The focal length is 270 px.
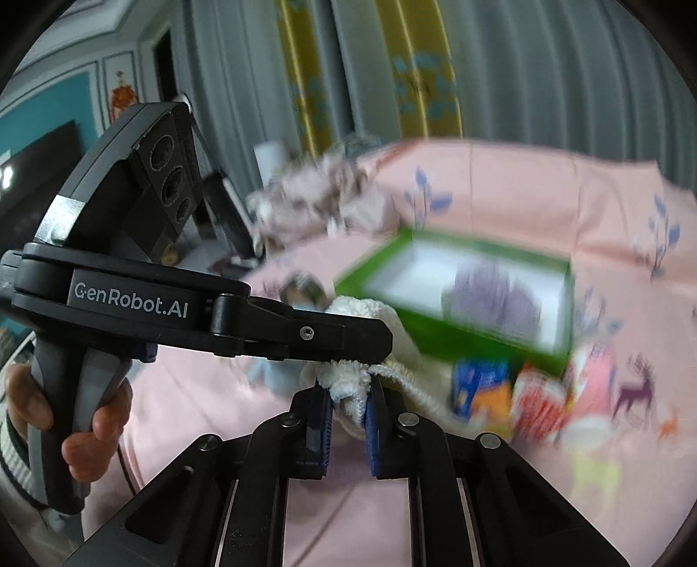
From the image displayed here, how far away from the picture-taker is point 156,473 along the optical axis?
19.7cm

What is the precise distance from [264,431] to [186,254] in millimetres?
2436

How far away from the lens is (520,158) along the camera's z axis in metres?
0.43

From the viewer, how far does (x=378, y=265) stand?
1.272ft

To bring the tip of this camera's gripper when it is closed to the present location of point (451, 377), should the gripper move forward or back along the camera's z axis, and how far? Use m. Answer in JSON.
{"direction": "forward", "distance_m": 0.131}

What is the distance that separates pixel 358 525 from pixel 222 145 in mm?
1799

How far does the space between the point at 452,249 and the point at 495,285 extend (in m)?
0.15

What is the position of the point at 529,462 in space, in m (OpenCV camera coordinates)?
(0.159, 0.141, 0.160)

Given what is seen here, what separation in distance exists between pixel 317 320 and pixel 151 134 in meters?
0.11

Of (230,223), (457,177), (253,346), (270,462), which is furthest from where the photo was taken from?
(230,223)

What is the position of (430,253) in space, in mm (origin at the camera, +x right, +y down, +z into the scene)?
(143, -77, 437)

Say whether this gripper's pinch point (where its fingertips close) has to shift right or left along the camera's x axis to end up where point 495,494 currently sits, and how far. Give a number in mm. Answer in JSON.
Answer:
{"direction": "right", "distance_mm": 36}

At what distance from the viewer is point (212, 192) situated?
3.753ft

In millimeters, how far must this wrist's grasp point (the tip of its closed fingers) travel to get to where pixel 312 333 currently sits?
45

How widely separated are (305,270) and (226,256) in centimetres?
147.1

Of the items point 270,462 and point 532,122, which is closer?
point 270,462

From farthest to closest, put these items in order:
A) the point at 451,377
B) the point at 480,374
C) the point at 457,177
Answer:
the point at 457,177 > the point at 451,377 > the point at 480,374

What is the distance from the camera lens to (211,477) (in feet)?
0.17

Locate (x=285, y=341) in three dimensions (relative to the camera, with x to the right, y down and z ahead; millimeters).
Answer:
(-20, 14, 86)

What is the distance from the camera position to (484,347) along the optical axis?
22.2 centimetres

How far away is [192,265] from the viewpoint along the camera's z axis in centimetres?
181.1

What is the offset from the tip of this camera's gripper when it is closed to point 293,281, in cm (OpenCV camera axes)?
(-7.3, -6.0, 24.2)

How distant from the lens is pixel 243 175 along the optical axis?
1.41 metres

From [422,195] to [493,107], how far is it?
1.856 feet

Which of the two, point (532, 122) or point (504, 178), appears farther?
point (532, 122)

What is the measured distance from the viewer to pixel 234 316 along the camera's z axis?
69 millimetres

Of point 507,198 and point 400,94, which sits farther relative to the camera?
point 400,94
